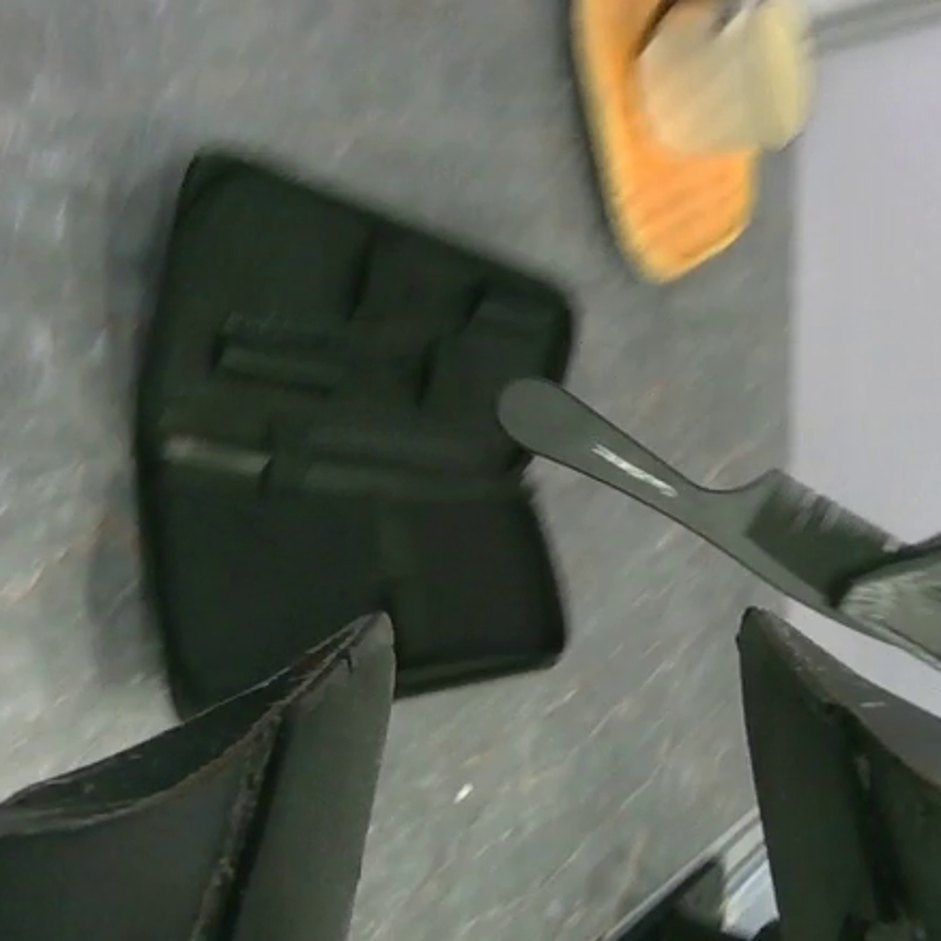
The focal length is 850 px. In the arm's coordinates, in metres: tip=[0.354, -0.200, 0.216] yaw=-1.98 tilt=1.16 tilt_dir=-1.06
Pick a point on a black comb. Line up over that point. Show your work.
Black comb: at (785, 531)
Where the gripper would land: (49, 555)
Gap right in the image ≈ 0.159 m
Gap up in the image ≈ 0.005 m
Image right, in the arm's axes = (cos(yaw), sin(yaw)) = (cos(-1.98), sin(-1.98)) = (-0.398, -0.917)
Image up, in the arm's axes = (-sin(yaw), cos(yaw)) = (0.917, -0.398)
Move = gap right × image right + gap up × image up = 0.159 × (-0.398, -0.917) + 0.005 × (0.917, -0.398) = (-0.059, -0.148) m
Target = tip + move = (0.354, -0.200) + (-0.059, -0.148) = (0.295, -0.348) m
Distance to move = √((-0.059)² + (-0.148)²) = 0.159 m
Lined up already (within 0.02 m)? 0.159 ≥ 0.02, so no
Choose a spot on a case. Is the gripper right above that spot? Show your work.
Case: at (331, 471)
Where the gripper would land: (49, 555)
Gap right in the image ≈ 0.111 m
Gap up in the image ≈ 0.026 m
Image right, in the arm's axes = (cos(yaw), sin(yaw)) = (cos(-1.98), sin(-1.98)) = (-0.398, -0.917)
Image up, in the arm's axes = (-sin(yaw), cos(yaw)) = (0.917, -0.398)
Move = gap right × image right + gap up × image up = 0.111 × (-0.398, -0.917) + 0.026 × (0.917, -0.398) = (-0.020, -0.112) m
Target = tip + move = (0.354, -0.200) + (-0.020, -0.112) = (0.334, -0.312) m
Distance to move = √((-0.020)² + (-0.112)²) = 0.114 m
Lined up (within 0.02 m)? 0.114 ≥ 0.02, so no
